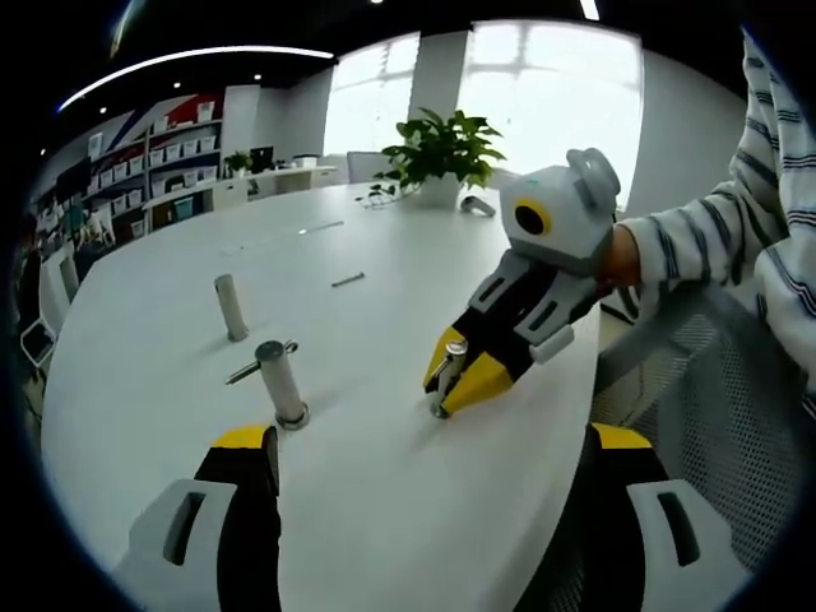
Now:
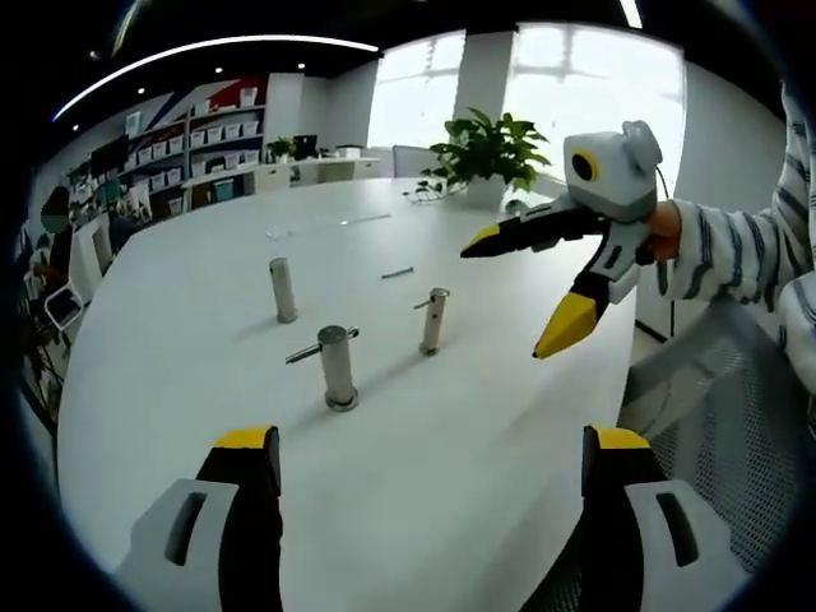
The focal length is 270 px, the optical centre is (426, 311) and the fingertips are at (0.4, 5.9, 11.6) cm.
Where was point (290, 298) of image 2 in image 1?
[239, 315]
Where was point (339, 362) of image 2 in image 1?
[281, 379]
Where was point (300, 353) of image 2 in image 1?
[239, 373]
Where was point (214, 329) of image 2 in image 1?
[170, 353]
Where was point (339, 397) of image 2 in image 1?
[288, 414]
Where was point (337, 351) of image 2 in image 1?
[276, 367]
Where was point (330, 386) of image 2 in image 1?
[278, 405]
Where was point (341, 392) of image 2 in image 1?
[289, 409]
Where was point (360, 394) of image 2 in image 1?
[311, 409]
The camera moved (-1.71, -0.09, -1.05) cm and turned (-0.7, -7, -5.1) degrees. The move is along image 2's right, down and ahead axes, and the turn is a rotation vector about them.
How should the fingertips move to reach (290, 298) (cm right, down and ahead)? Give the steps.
Match in image 1: (239, 315)
Lens distortion: too large to triangulate
Depth ≈ 24.7 cm
Right of the camera ≈ -13.7 cm
Down from the camera ≈ -1.3 cm
From the fingertips = (right, down, depth) - fingertips = (-13.7, -1.3, 24.7) - (0.4, 5.9, 11.6) = (-14.1, -7.2, 13.1) cm
Between the fingers? no
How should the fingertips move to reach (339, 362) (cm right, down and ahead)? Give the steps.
Match in image 1: (281, 379)
Lens distortion: too large to triangulate
Depth ≈ 16.0 cm
Right of the camera ≈ -5.4 cm
Down from the camera ≈ 3.2 cm
From the fingertips = (right, down, depth) - fingertips = (-5.4, 3.2, 16.0) - (0.4, 5.9, 11.6) = (-5.8, -2.7, 4.4) cm
Between the fingers? no
